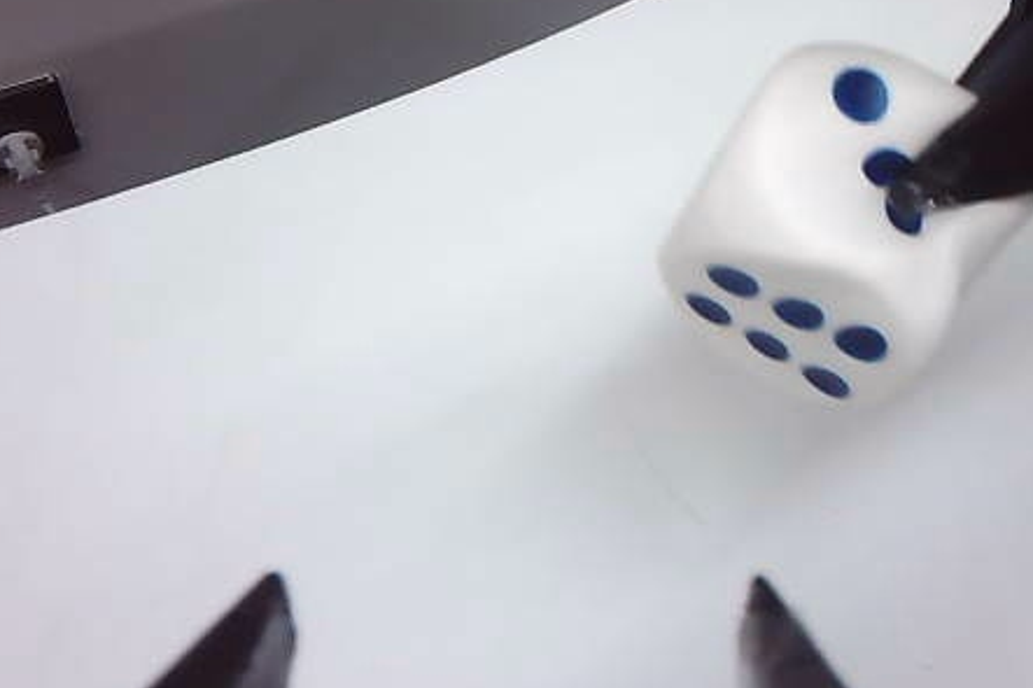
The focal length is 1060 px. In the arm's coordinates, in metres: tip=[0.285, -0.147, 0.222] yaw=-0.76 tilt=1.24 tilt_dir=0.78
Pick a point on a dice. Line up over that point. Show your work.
Dice: at (819, 246)
Where the gripper would land: below the picture
Error right in the picture: about 0.072 m
Error up in the picture: about 0.138 m
Picture right, in the arm's axes = (cos(yaw), sin(yaw)) = (cos(-0.76), sin(-0.76)) = (0.725, -0.689)
Picture up, in the arm's axes = (-sin(yaw), cos(yaw)) = (0.689, 0.725)
Move = error right * picture right + error up * picture up = 0.072 * (0.725, -0.689) + 0.138 * (0.689, 0.725) = (0.147, 0.050) m
New position = tip + move = (0.285, -0.147) + (0.147, 0.050) = (0.432, -0.097) m
Distance to move = sqrt(0.147^2 + 0.050^2) = 0.155 m
Lined up to begin with (within 0.02 m)? 0.155 >= 0.02, so no
